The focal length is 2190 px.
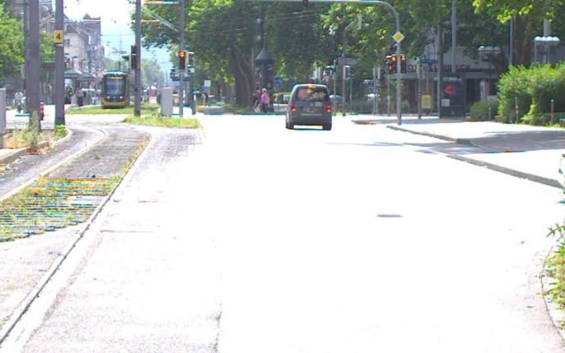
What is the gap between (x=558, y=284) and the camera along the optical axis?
17.6m

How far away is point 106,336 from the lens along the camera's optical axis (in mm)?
13439

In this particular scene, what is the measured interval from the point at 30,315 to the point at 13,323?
1.65 feet

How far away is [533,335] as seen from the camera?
1385cm

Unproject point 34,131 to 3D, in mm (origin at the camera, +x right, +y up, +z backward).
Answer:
(-5670, 1027, -50229)

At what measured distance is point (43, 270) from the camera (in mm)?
17934

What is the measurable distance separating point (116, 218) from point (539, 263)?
7.13m

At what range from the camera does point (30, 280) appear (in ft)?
57.1

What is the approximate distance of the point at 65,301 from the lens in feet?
51.5

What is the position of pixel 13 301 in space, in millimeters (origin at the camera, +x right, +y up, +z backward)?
(-1906, -881, -15616)

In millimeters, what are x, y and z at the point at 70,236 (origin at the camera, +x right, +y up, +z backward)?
(-2131, -599, -22045)

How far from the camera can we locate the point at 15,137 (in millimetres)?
47789

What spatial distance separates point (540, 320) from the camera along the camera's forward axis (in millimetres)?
14798

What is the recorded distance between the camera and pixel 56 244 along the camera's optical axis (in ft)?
69.5
